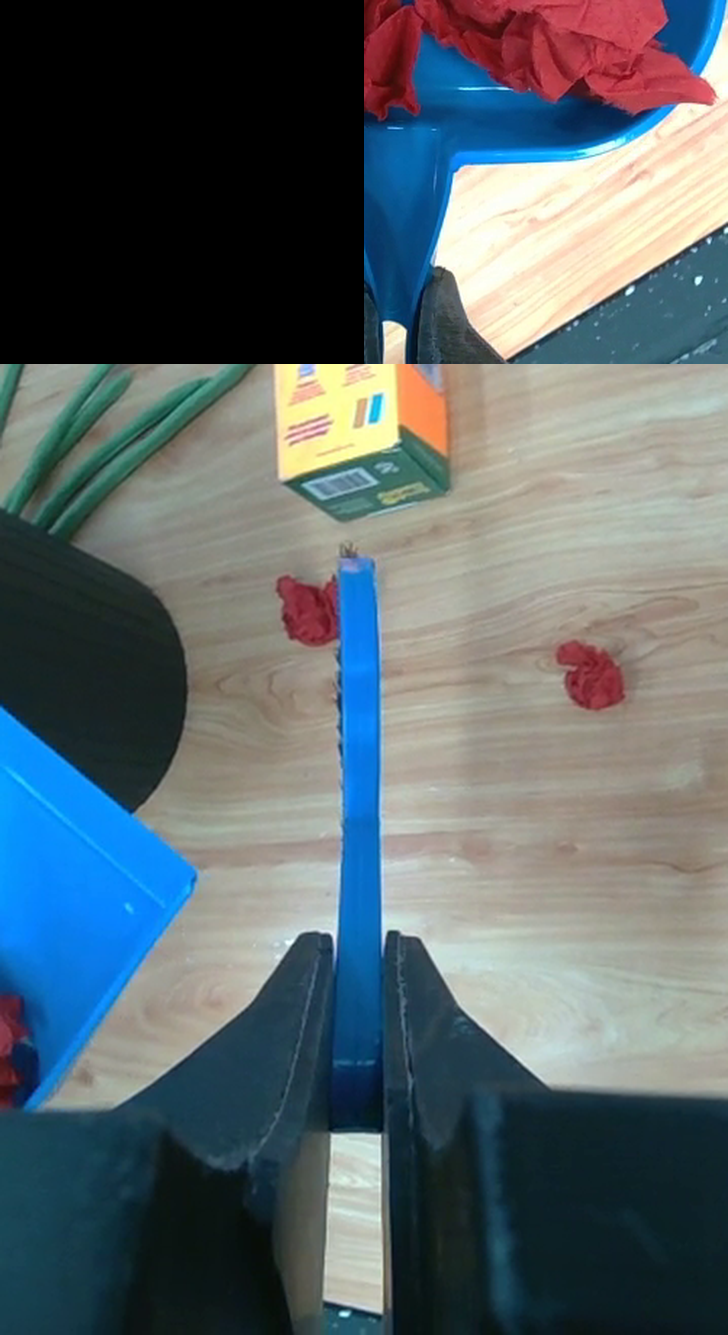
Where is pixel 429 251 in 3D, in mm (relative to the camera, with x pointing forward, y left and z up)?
(121, 23, -14)

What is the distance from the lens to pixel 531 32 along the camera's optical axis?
0.103m

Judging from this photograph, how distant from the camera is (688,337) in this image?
1.475ft

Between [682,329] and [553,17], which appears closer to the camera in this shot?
[553,17]

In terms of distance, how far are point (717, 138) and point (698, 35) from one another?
304 mm

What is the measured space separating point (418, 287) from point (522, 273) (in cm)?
31.1

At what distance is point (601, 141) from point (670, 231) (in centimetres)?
32.1

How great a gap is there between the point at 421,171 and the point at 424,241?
0.54 inches

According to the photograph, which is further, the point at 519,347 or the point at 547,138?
the point at 519,347

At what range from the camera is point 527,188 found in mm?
411

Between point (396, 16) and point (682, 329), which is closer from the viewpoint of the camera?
point (396, 16)

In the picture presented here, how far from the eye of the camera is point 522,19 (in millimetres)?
105

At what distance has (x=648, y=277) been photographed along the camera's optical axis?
437 mm

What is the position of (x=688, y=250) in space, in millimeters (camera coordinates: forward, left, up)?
(436, -89, -45)

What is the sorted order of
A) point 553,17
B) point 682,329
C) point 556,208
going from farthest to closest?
point 682,329, point 556,208, point 553,17

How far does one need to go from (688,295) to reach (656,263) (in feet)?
0.102

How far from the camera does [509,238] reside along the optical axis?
41.9 centimetres

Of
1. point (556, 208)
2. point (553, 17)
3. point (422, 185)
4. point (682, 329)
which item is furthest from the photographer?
point (682, 329)

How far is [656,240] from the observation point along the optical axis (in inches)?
16.98

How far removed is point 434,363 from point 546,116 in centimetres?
6.0

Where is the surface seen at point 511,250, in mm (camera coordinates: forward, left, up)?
(422, 24, -46)

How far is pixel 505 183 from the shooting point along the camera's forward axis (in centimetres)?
40.9

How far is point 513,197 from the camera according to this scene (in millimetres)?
412
